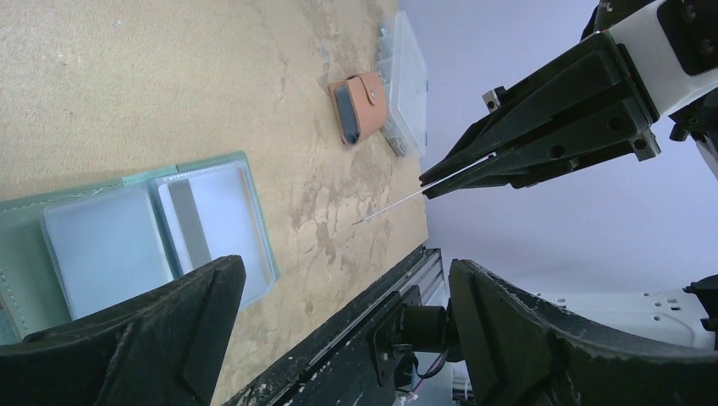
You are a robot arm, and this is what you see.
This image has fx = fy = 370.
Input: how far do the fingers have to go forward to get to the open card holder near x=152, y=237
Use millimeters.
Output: 34
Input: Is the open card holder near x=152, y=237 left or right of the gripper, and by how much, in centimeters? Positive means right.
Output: -10.4
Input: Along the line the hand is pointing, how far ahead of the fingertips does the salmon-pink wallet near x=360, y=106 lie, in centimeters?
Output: 28.6
